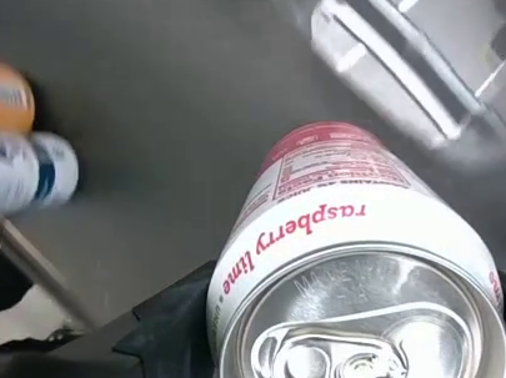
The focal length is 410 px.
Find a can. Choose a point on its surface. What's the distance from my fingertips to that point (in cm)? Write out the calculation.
Where the fingertips would meet: pixel (351, 275), depth ≈ 10.9 cm
Can: pixel (356, 329), depth ≈ 8.6 cm
Forward = object depth - fingertip depth = 8.6 - 10.9 = -2.3 cm
Right of the fingertips ≈ -0.1 cm
Down from the fingertips ≈ 0.8 cm
Distance = √(forward² + right² + down²) = √((-2.3)² + (-0.1)² + 0.8²) = 2.4 cm
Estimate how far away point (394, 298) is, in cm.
8.4
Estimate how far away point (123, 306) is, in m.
0.361
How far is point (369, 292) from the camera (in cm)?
8.3
